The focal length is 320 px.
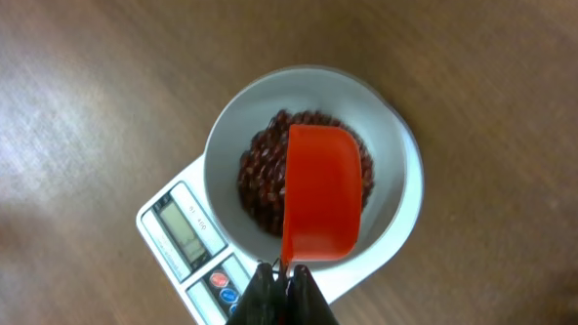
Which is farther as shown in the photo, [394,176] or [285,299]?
[394,176]

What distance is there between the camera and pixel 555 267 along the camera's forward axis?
0.23m

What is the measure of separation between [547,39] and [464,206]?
150mm

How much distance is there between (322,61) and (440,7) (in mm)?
110

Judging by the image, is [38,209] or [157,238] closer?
[157,238]

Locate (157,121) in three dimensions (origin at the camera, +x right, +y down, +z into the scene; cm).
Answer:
(-12.4, -3.9, 29.7)

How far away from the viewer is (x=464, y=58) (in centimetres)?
26.1

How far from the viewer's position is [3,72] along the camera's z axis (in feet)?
1.09

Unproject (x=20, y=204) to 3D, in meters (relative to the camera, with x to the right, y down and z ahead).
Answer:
(-0.267, 0.042, 0.311)

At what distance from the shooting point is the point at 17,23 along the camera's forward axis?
339mm

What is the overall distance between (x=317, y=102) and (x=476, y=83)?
14.1 cm

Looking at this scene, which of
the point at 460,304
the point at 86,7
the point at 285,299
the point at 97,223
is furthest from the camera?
the point at 86,7

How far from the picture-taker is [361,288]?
251 millimetres

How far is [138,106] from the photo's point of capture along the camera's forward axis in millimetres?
303

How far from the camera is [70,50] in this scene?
323mm

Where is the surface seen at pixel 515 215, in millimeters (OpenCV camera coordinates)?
(173, 40, 241)

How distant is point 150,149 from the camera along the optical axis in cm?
29.5

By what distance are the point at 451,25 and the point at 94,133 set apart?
34.1 cm

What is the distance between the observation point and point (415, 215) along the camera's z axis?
21.6 cm

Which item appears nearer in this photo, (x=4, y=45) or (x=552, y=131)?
(x=552, y=131)

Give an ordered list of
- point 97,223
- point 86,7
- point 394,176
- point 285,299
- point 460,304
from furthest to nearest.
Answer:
point 86,7, point 97,223, point 460,304, point 394,176, point 285,299

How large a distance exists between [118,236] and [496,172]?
32.8 cm

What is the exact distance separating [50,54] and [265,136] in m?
0.27
